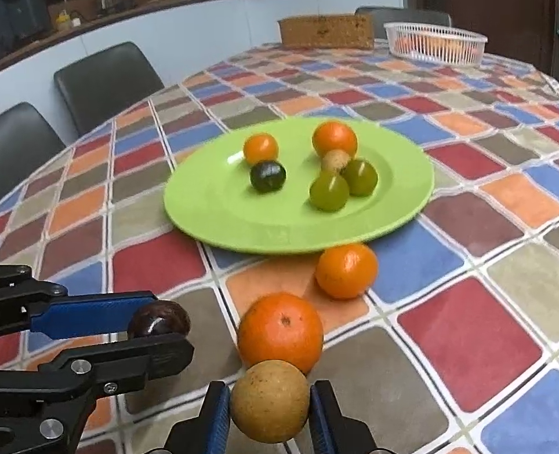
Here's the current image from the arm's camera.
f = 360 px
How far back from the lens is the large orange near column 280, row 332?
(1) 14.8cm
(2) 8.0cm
1
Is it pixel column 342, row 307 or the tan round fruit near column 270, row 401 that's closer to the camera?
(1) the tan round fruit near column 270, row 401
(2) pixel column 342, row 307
1
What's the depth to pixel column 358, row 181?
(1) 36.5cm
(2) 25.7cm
2
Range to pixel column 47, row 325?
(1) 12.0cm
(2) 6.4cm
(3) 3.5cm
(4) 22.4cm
1
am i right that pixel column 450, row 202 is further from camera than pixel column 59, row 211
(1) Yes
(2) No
2
